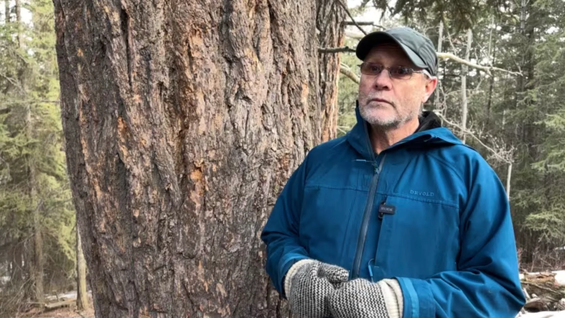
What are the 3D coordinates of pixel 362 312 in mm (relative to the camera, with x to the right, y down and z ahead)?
(265, 509, 1439)

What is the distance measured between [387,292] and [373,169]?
52cm

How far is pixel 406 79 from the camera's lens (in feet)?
6.10

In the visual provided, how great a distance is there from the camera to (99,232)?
1987 millimetres

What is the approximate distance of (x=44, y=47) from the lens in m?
14.0

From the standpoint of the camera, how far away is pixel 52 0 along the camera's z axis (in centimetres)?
222

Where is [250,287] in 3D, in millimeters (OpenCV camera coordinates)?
(-149, 607, 2055)

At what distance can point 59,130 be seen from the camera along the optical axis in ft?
44.9

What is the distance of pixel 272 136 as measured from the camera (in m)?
2.13

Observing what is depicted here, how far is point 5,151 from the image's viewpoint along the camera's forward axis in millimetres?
13641

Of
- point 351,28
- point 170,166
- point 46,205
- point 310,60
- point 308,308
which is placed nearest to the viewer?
point 308,308

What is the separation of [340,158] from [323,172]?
10 centimetres

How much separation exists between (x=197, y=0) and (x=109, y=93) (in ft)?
1.88

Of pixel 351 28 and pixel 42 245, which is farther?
pixel 42 245

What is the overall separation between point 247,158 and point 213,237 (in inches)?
15.5

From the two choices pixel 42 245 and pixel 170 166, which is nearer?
pixel 170 166

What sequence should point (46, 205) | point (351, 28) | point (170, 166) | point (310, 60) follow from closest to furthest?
point (170, 166) < point (310, 60) < point (351, 28) < point (46, 205)

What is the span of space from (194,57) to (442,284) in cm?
138

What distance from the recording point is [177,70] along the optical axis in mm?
1962

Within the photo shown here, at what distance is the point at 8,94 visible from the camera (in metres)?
13.5

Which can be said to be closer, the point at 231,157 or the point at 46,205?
the point at 231,157

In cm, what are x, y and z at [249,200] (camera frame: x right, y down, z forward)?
(-16, 20, 206)

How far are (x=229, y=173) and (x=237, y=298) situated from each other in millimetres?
582
